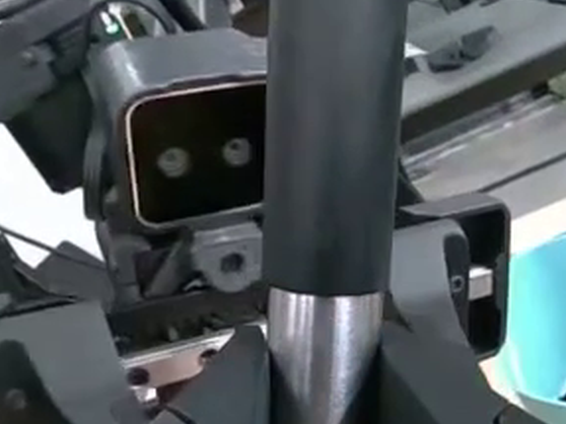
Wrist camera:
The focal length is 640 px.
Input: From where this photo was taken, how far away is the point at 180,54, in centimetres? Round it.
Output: Around 19 cm
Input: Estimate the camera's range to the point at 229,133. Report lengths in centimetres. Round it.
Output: Around 18 cm
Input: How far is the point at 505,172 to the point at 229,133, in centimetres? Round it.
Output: Around 302 cm
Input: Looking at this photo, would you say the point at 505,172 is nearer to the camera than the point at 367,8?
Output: Nope
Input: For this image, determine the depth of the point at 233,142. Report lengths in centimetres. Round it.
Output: Around 18 cm
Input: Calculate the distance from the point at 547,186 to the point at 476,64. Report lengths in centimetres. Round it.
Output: Around 188 cm
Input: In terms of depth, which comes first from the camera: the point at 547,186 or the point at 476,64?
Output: The point at 476,64
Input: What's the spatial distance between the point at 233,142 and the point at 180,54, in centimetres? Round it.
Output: Around 3 cm
